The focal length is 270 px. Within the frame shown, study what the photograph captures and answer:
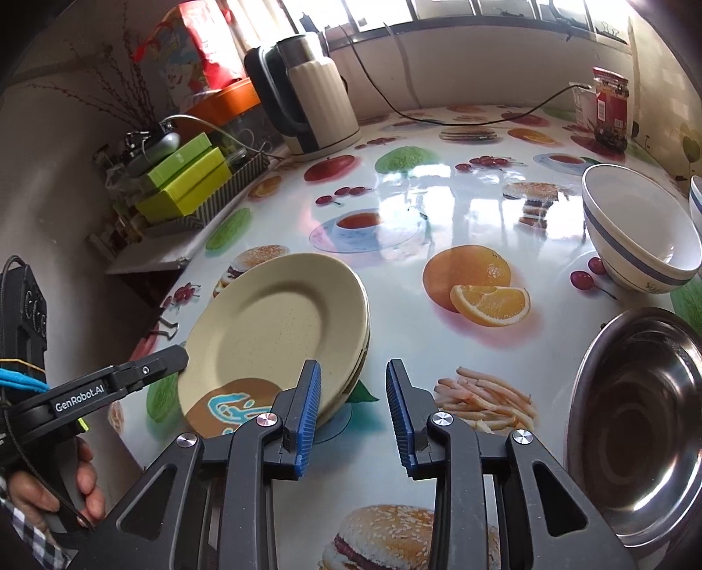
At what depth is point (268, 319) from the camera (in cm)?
18.4

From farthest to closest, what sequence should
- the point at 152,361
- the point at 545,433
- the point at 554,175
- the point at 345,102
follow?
the point at 345,102
the point at 554,175
the point at 152,361
the point at 545,433

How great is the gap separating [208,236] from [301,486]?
43.4 cm

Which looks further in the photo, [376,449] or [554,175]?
[554,175]

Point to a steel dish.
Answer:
(636, 421)

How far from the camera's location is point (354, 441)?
0.447ft

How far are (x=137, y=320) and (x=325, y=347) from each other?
1101 mm

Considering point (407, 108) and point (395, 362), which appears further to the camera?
point (407, 108)

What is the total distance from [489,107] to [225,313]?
0.618 m

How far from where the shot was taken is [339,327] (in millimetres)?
151

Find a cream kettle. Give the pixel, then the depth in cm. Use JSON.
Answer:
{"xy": [316, 96], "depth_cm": 35.0}

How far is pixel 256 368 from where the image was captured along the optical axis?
0.163 metres

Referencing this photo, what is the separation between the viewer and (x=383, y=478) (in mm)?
118

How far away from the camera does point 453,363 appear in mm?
146

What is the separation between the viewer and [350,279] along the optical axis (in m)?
0.164

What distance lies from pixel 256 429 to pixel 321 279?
0.120 m

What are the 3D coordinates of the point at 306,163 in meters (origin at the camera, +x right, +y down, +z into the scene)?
(-0.080, -0.240, 0.437)

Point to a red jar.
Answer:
(610, 105)

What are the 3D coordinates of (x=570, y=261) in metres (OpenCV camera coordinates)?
(0.167, -0.028, 0.154)

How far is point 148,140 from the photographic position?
37.1cm
